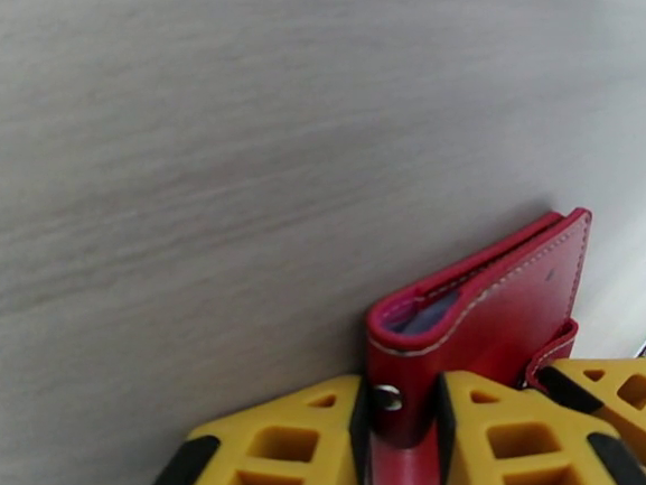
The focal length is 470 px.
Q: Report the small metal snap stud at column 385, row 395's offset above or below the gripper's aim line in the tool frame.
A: 1.1 cm up
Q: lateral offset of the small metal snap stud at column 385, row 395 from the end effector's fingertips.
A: 0.2 cm left
